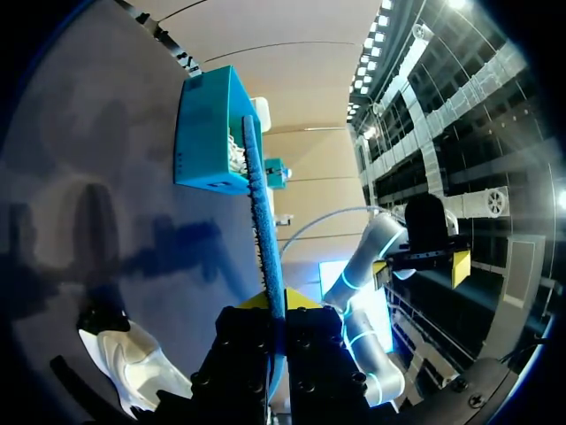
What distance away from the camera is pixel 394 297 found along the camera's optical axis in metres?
5.784

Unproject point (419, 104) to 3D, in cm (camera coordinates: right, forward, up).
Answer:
(375.1, 333.0, 305.6)

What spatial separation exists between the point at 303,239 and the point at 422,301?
204.75 inches

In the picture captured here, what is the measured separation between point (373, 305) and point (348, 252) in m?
0.769

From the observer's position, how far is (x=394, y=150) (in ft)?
16.673

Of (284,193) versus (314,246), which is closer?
(314,246)

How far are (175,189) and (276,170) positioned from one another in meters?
1.548

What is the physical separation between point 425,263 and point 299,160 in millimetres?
2455

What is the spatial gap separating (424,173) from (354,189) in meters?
3.835

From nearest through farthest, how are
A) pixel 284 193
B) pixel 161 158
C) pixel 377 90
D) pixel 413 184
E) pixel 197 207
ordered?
1. pixel 161 158
2. pixel 197 207
3. pixel 284 193
4. pixel 413 184
5. pixel 377 90

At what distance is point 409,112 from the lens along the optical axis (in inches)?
150.04

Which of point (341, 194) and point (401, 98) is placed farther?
point (401, 98)

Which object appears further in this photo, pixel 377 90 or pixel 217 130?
pixel 377 90

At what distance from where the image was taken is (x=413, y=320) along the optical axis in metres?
4.446

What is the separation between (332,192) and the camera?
234.5 centimetres

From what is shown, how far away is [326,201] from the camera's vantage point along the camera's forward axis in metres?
2.328

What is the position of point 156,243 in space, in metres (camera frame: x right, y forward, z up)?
(-0.240, 0.300, -0.052)

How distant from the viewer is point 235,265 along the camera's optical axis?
725 millimetres

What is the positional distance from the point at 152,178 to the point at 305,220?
6.835 ft

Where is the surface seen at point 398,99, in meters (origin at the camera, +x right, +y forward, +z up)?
(3.856, 4.370, 3.859)

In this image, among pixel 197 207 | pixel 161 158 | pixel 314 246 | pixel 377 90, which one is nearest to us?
pixel 161 158

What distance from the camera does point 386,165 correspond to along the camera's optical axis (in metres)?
5.720

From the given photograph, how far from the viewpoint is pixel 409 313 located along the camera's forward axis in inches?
188.55
